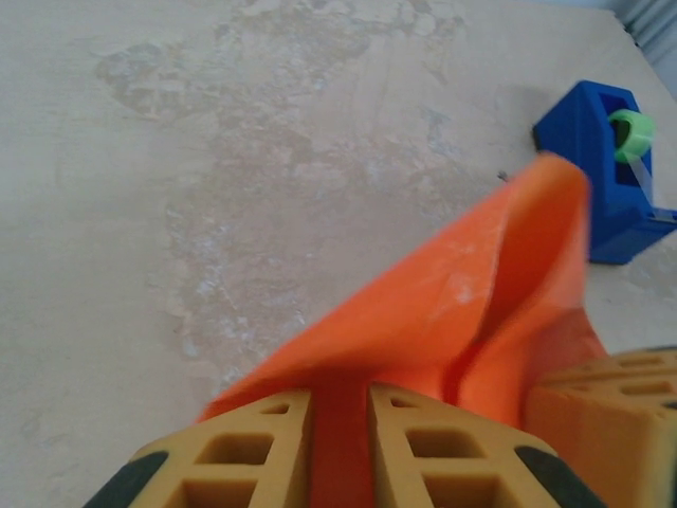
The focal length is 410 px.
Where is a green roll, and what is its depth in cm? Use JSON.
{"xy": [633, 127], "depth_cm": 33.4}
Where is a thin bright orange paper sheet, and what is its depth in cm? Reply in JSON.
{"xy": [436, 307], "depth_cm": 8.5}
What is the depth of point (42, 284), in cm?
23.9
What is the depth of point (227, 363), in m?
0.247
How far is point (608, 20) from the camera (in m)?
0.574
